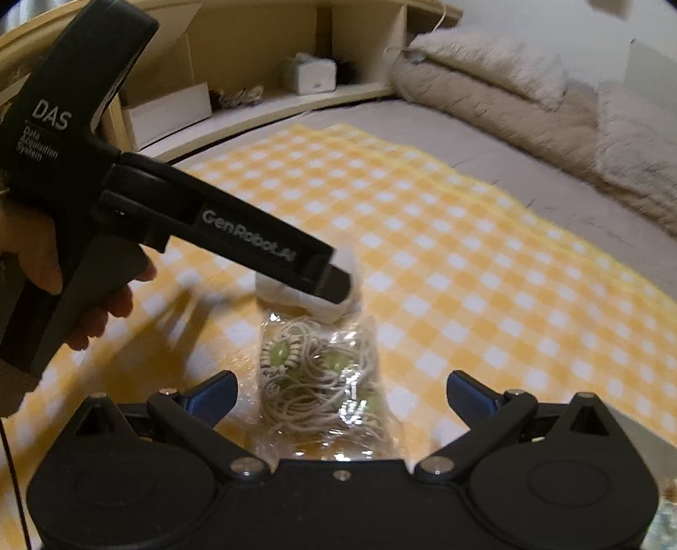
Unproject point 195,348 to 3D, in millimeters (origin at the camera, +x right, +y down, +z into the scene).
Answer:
(-105, 53, 217)

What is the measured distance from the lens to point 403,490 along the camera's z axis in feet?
0.15

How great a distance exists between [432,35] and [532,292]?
709 millimetres

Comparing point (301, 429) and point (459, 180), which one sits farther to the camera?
point (459, 180)

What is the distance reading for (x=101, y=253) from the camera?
10.3 centimetres

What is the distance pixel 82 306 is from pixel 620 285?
0.48 m

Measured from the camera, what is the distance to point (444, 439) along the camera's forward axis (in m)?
0.18

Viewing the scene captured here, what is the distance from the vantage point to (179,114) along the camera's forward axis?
487 mm

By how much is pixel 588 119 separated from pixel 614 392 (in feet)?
2.13

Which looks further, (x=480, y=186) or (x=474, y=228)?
(x=480, y=186)

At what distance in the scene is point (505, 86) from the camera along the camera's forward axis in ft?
1.90

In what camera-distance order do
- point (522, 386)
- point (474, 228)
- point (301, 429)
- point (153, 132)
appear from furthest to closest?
point (153, 132) > point (474, 228) > point (522, 386) > point (301, 429)

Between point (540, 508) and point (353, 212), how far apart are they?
13.26 inches

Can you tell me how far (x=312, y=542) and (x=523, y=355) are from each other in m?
0.24

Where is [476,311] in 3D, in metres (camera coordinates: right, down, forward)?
(0.119, 0.031, 0.261)

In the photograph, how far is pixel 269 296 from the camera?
0.24m

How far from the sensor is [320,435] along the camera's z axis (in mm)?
163

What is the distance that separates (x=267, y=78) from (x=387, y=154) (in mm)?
498

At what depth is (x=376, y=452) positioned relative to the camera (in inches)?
6.76

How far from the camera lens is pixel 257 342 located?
22.7cm

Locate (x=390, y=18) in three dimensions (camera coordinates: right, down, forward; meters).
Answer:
(0.129, -0.670, 0.634)

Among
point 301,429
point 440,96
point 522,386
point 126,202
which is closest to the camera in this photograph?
point 126,202

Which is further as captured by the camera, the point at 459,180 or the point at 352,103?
the point at 352,103
